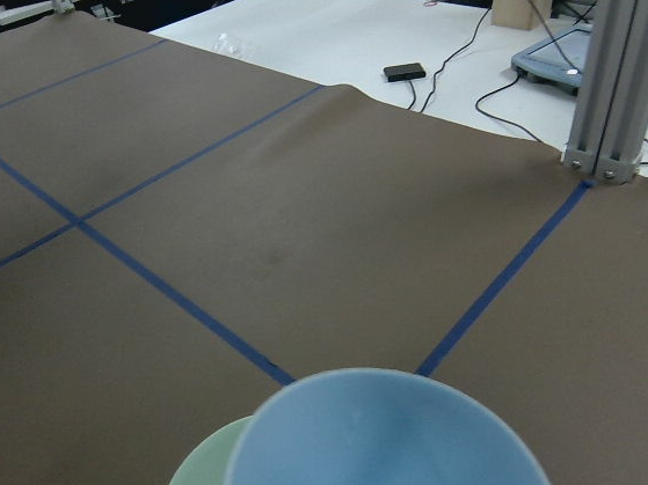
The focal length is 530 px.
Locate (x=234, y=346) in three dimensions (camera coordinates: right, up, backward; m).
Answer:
(-0.071, -0.083, -0.426)

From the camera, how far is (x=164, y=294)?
48.2cm

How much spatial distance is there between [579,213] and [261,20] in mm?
886

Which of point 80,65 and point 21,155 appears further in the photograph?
point 80,65

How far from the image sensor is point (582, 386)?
1.205 feet

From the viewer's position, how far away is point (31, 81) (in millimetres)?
925

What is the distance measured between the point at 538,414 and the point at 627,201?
10.33 inches

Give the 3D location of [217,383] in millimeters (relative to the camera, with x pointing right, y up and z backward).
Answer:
(-80, -106, -400)

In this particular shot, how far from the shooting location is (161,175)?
63.7cm

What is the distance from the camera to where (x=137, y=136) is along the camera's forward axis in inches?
28.47

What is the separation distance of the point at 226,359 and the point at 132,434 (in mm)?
85

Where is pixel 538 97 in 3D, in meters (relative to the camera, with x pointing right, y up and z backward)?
(0.321, 0.217, -0.803)

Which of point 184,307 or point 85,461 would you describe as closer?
point 85,461

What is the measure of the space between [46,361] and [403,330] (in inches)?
11.44

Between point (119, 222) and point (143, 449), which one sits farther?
point (119, 222)

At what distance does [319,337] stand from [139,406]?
0.143m

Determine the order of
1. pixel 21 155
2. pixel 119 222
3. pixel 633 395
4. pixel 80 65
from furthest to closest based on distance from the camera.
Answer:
pixel 80 65, pixel 21 155, pixel 119 222, pixel 633 395

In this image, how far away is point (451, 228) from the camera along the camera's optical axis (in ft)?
1.669

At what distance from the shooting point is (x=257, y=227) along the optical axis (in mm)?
541

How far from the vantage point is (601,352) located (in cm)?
38.7

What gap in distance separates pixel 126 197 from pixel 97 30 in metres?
0.673

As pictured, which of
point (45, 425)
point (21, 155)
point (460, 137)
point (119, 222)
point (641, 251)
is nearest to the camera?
point (45, 425)

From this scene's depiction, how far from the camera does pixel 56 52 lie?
102.3 centimetres
